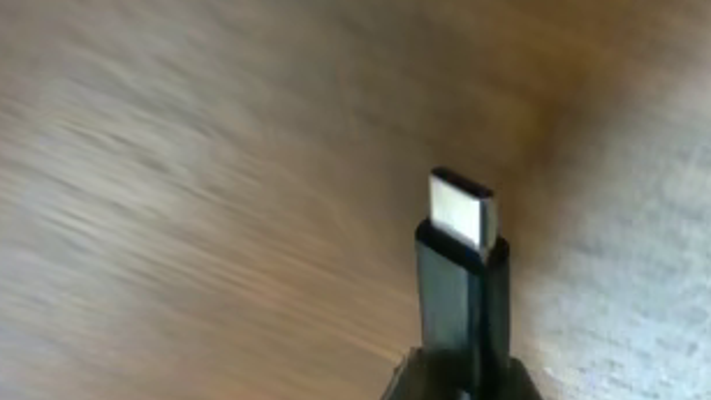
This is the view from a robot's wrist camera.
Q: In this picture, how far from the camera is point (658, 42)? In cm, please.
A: 6.5 cm.
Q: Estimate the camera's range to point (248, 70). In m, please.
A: 0.088 m.
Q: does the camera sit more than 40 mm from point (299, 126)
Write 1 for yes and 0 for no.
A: 1
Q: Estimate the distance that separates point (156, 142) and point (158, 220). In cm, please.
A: 1.7 cm.
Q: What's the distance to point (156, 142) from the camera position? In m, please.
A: 0.105 m.
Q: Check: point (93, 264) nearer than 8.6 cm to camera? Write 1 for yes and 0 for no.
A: 0
